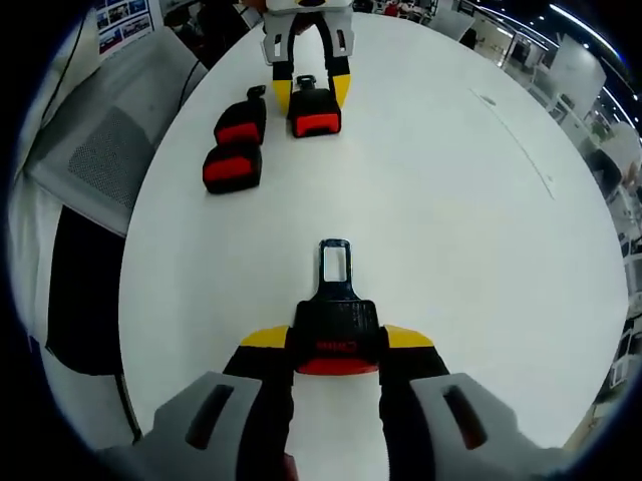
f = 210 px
Which one is closer to the lens, the spot at pixel (230, 281) or the spot at pixel (246, 78), in this image? -> The spot at pixel (230, 281)
Depth estimate for the spot at pixel (387, 115), please. -> 23.2 cm
Need the farther of the spot at pixel (210, 126) and the spot at pixel (403, 188) from the camera. -> The spot at pixel (210, 126)
